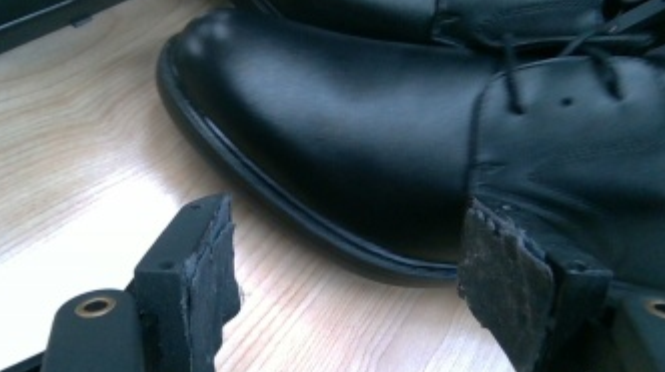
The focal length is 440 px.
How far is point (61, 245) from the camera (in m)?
0.168
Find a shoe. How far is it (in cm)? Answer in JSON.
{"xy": [371, 131], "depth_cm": 16.9}
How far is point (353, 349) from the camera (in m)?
0.198
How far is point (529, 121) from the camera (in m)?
0.165
